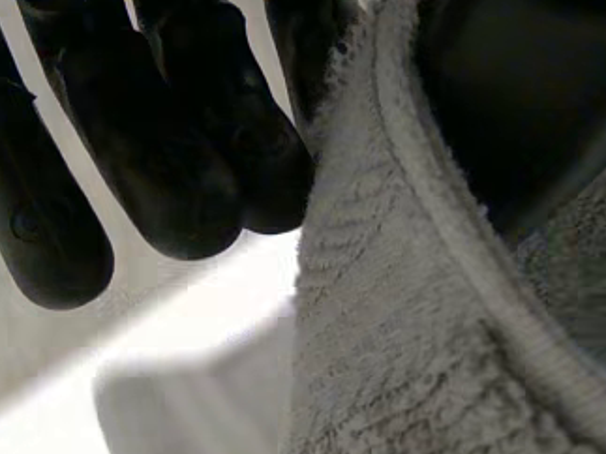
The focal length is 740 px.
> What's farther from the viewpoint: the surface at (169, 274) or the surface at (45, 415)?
The surface at (169, 274)
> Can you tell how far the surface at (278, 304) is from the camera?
54.9 cm
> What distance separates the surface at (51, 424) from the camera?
55.0 cm
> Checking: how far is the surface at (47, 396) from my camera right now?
59.7 cm
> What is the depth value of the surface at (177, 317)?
61.1 cm
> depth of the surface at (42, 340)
63.1 cm
